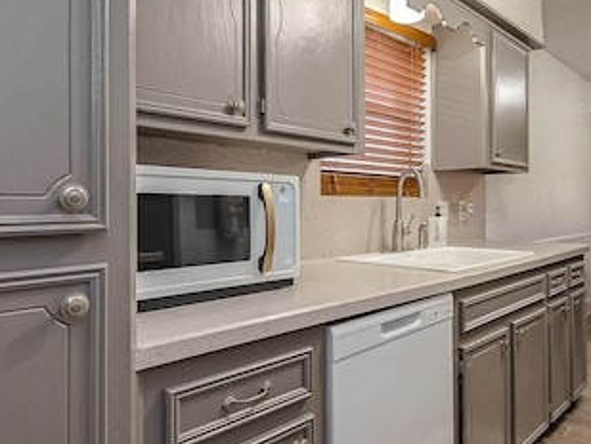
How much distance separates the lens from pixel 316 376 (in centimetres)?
129

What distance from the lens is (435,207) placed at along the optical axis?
9.49 ft

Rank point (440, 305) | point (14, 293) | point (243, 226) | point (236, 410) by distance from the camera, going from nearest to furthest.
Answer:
point (14, 293)
point (236, 410)
point (243, 226)
point (440, 305)

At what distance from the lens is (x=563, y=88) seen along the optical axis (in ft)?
15.3

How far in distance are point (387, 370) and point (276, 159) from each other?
89 centimetres

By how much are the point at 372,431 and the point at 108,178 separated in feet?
3.17

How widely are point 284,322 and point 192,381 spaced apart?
0.77ft

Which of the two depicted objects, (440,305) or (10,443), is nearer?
(10,443)

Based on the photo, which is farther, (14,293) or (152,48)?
(152,48)

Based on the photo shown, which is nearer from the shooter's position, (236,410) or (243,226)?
(236,410)

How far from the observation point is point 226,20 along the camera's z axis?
1.43 metres

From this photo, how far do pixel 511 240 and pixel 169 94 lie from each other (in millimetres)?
3071

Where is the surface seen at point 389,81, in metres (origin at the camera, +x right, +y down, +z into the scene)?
(0.48, -0.71, 2.59)

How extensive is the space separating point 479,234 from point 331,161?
149 cm

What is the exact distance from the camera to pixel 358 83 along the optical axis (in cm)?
185

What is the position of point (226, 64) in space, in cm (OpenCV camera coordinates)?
(-18, -43, 144)

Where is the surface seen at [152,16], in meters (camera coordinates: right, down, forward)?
(-0.34, -0.49, 1.27)

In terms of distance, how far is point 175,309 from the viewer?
1268 mm

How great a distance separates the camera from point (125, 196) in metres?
0.93

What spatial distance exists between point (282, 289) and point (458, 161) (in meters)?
1.65

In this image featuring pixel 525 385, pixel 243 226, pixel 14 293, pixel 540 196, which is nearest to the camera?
pixel 14 293

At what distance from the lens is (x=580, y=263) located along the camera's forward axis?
283 centimetres

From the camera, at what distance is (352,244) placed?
2.37 metres
